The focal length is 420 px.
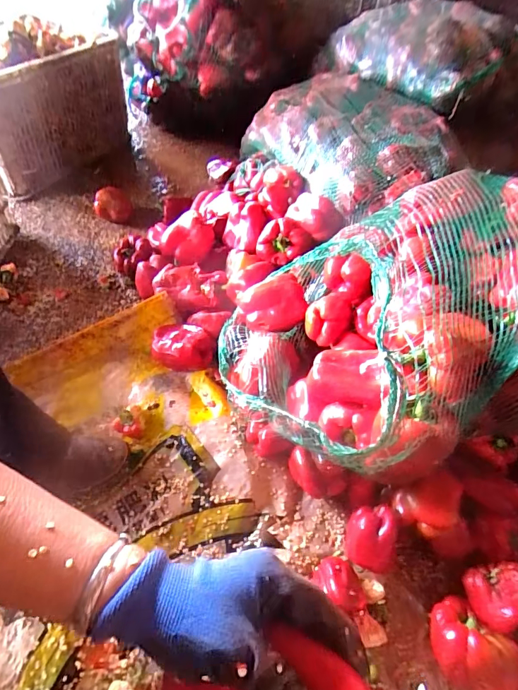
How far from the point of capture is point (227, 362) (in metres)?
0.70

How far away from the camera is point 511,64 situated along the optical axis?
1.06 meters

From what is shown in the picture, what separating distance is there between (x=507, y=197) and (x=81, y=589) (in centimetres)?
63.4

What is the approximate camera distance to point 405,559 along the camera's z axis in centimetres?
60.8

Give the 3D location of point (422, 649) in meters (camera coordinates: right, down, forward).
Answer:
(0.212, 0.394, 0.535)

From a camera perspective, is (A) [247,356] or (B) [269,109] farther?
(B) [269,109]

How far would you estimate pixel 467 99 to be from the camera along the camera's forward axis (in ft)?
3.45

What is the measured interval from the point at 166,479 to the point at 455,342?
0.47m

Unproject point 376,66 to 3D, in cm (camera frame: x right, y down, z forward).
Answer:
(29.7, -70.5, 106.4)

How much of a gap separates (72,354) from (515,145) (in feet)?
4.36

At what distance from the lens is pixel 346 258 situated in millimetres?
618

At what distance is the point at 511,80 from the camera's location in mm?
1102

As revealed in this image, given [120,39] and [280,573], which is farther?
[120,39]

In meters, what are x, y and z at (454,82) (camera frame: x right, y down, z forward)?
(0.444, -0.597, 0.956)

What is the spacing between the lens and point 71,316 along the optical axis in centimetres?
87.3

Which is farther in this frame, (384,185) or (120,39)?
(120,39)

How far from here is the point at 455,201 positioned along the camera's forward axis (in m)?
0.55

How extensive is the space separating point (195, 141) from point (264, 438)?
1.11 metres

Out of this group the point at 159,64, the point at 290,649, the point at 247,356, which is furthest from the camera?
the point at 159,64

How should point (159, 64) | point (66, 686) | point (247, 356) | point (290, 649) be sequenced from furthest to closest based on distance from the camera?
point (159, 64) > point (247, 356) > point (66, 686) > point (290, 649)

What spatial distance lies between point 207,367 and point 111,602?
540 mm

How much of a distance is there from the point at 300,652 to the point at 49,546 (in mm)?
165

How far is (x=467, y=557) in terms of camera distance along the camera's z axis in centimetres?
59.5
